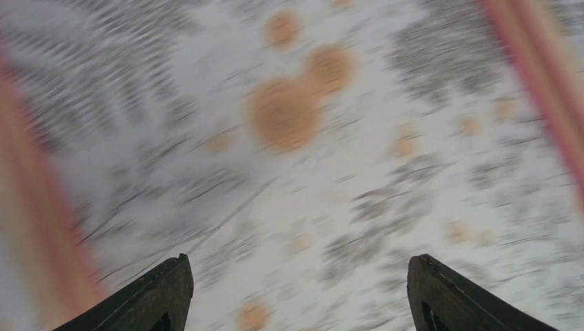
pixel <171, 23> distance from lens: 7.2 in
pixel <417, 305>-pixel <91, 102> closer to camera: Pixel <417, 305>
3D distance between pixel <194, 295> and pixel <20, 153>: 5.0 in
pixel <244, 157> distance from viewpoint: 7.0 in
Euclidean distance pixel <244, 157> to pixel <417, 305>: 4.8 in
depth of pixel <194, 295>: 6.6 in
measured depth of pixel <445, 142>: 7.5 in
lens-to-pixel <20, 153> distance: 6.6 in
